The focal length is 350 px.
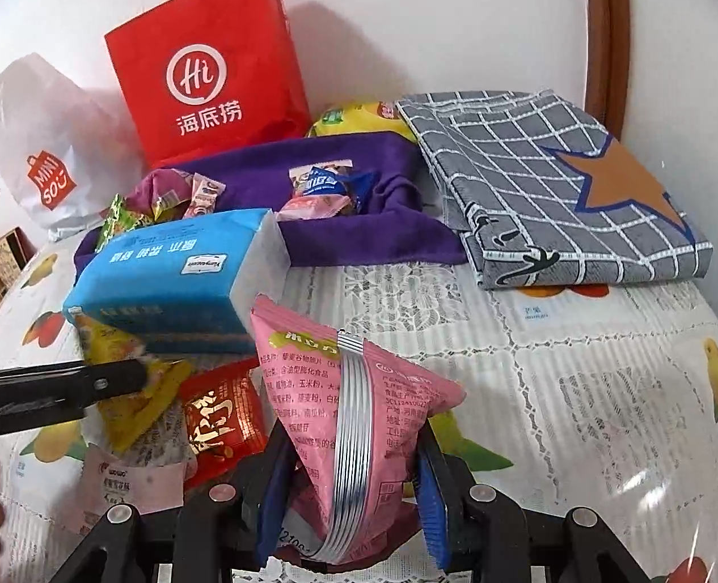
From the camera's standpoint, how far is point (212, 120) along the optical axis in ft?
1.261

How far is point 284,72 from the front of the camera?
0.346m

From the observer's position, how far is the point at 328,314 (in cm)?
22.4

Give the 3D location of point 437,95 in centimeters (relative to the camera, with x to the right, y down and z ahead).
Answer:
(10.6, -27.1, 41.5)

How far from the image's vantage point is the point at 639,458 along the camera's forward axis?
124mm

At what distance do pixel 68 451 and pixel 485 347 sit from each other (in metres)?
0.283

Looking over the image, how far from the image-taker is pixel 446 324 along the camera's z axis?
0.208 metres

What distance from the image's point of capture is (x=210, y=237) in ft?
0.658

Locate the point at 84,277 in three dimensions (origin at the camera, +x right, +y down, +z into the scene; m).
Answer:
(-0.203, -0.018, 0.201)

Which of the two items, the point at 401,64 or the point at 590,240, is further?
the point at 401,64

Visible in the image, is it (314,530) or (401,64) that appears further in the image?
(401,64)

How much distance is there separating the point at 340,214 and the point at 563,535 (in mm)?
256

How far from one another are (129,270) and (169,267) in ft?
0.124

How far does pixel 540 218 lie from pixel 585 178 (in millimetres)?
136

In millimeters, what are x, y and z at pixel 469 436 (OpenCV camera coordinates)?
(55, 69, 154)

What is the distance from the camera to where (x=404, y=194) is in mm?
260

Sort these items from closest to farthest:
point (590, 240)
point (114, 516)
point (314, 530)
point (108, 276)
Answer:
1. point (114, 516)
2. point (314, 530)
3. point (108, 276)
4. point (590, 240)

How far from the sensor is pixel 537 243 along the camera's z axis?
204 mm

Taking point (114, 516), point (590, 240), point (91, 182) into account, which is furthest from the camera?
point (91, 182)

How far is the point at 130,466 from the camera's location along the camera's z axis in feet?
0.500

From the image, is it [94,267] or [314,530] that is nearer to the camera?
[314,530]

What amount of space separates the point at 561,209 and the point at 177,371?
1.024 ft

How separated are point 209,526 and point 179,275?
154mm
